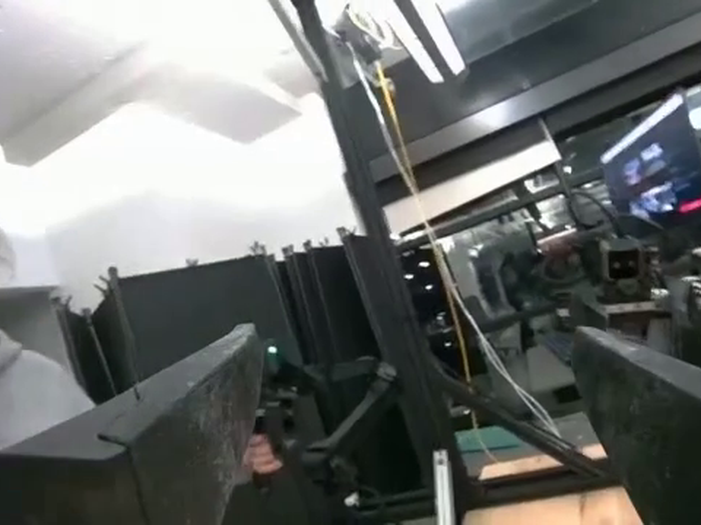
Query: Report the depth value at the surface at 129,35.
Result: 3.08 m.
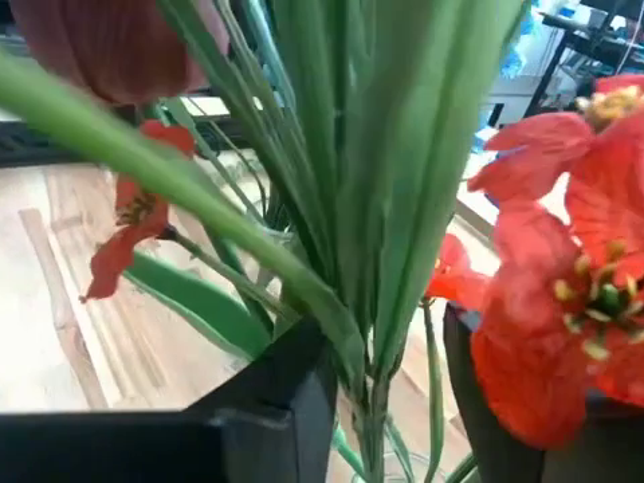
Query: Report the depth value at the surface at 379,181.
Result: 0.08 m.
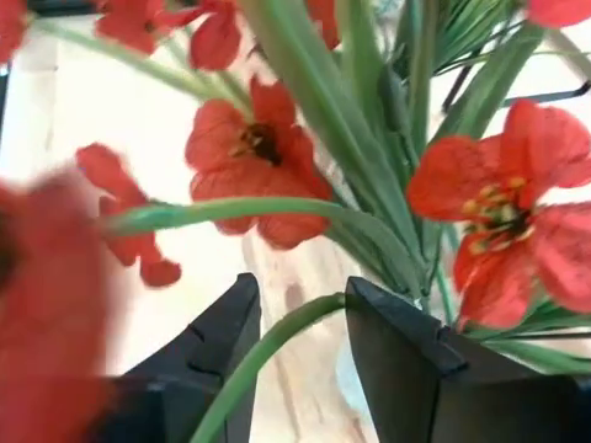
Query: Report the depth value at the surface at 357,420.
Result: 0.29 m.
